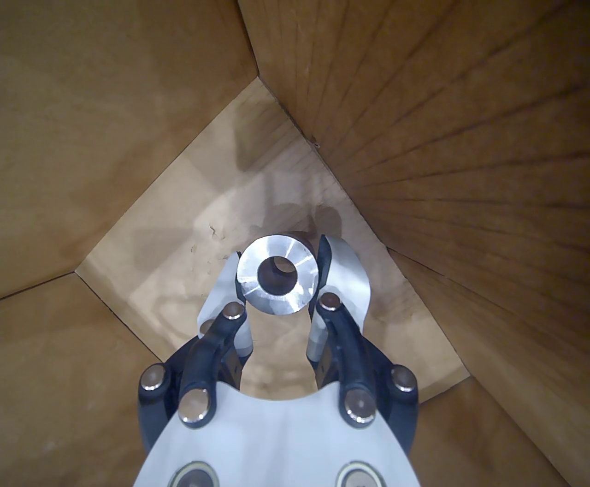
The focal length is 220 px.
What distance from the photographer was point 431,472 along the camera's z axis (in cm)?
14.8

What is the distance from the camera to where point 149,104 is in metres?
0.098

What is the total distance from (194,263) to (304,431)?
0.152 meters

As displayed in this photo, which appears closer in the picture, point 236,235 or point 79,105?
point 79,105

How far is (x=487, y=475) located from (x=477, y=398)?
5.5 centimetres

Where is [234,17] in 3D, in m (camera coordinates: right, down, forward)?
(-0.023, -0.096, 0.087)

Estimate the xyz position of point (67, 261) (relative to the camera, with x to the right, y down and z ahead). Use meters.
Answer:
(-0.170, 0.014, 0.164)

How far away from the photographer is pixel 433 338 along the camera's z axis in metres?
0.178

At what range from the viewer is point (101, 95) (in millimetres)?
77

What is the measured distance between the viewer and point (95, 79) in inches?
2.74

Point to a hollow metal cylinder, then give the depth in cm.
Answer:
(277, 295), 10.3 cm

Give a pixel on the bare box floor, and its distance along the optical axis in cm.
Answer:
(175, 239), 17.6 cm

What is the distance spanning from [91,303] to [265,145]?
0.632 feet

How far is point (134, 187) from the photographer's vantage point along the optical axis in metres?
0.150

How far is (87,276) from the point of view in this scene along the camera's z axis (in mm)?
187

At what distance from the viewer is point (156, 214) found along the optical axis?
0.566 feet

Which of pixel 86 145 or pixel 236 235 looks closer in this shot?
pixel 86 145

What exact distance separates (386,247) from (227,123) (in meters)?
0.144
